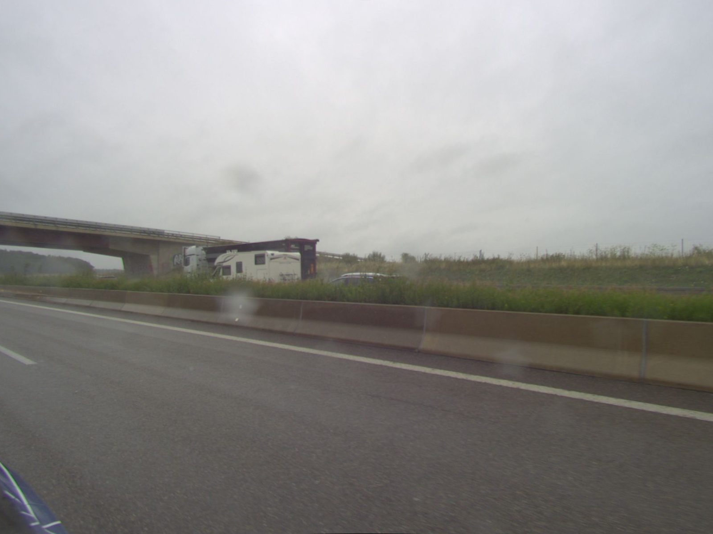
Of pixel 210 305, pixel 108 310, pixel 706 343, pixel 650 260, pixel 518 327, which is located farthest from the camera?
pixel 650 260

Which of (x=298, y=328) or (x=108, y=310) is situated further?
(x=108, y=310)

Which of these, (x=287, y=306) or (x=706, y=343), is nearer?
(x=706, y=343)

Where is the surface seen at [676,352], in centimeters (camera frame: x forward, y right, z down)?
(559, 410, 107)

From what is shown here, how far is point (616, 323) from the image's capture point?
6307 millimetres

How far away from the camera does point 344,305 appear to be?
1034cm

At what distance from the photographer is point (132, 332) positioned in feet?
41.1

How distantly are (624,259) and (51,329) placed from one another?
29.5m

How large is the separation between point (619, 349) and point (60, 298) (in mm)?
25389

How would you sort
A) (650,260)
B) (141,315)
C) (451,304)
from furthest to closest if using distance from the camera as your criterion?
(650,260), (141,315), (451,304)

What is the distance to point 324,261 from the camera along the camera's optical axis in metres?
23.6

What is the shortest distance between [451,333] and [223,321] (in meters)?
7.37

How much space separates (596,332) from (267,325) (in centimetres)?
763

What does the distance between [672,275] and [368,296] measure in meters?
21.5

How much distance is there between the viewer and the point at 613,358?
6.02 m

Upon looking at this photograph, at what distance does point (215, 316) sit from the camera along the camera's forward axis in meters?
13.1

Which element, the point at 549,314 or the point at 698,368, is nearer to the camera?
the point at 698,368

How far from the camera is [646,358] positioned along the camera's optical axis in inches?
227

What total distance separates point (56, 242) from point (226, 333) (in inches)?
2361

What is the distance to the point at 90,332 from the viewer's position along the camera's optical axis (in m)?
12.7

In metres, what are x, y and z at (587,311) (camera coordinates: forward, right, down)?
(6.90, 3.63, 0.69)

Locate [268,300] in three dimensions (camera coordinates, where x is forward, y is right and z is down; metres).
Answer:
(11.70, -2.29, 0.85)

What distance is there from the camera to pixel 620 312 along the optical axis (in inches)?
250
